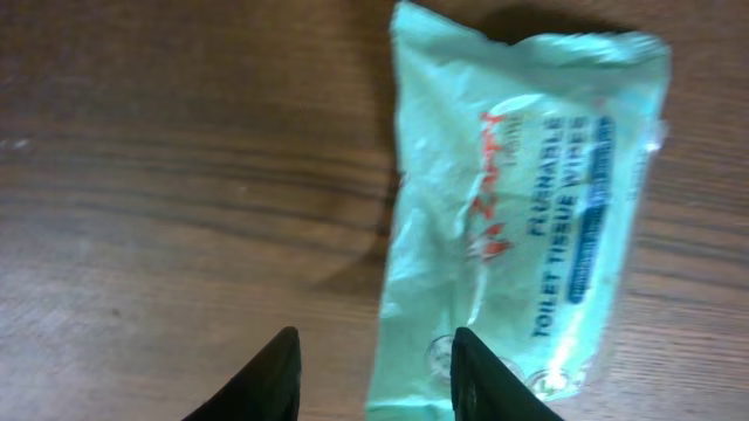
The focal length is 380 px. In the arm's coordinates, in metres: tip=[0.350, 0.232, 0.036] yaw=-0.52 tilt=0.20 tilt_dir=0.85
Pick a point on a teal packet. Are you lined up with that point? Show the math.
Teal packet: at (529, 124)
Spot straight below the gripper: (366, 278)
Offset right in the image: about 0.046 m
Offset up in the image: about 0.055 m
Image right, in the arm's axes = (cos(yaw), sin(yaw)) = (cos(-0.52), sin(-0.52)) = (0.868, -0.497)
Image up, in the arm's axes = (-sin(yaw), cos(yaw)) = (0.497, 0.868)
Move = offset right * image right + offset up * image up = 0.046 * (0.868, -0.497) + 0.055 * (0.497, 0.868) = (0.067, 0.025) m
Target = tip + move = (0.350, 0.232) + (0.067, 0.025) = (0.417, 0.257) m
Length of the move = sqrt(0.067^2 + 0.025^2) = 0.072 m
Lined up (within 0.02 m)? 0.072 >= 0.02, so no
